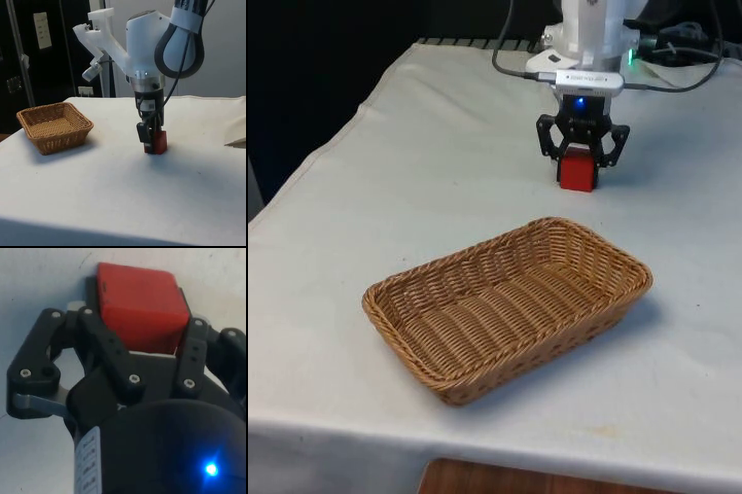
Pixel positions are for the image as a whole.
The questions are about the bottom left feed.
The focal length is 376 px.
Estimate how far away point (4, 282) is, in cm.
25.0
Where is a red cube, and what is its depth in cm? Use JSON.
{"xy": [140, 307], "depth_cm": 20.1}
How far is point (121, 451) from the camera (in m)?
0.116
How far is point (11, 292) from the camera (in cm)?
25.5
